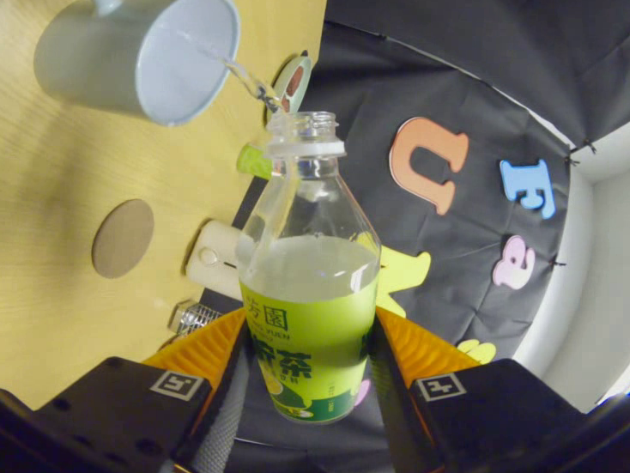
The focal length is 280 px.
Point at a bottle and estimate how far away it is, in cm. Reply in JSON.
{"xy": [309, 242], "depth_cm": 10.2}
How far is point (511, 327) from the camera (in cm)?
87.4
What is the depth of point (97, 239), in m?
0.236
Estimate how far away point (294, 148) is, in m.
0.105
